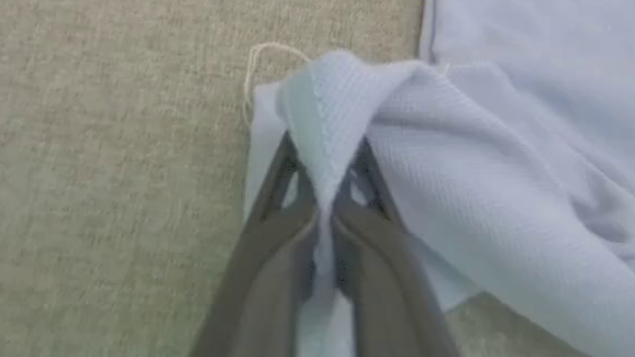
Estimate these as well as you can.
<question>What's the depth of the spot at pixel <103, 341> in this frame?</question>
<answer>131 mm</answer>
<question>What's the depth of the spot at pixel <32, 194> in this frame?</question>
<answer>134 mm</answer>
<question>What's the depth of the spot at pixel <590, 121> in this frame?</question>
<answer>167 mm</answer>
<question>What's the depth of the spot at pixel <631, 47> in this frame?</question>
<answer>178 mm</answer>
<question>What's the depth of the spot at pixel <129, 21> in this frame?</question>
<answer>150 mm</answer>
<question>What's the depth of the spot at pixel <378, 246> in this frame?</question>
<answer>81 mm</answer>
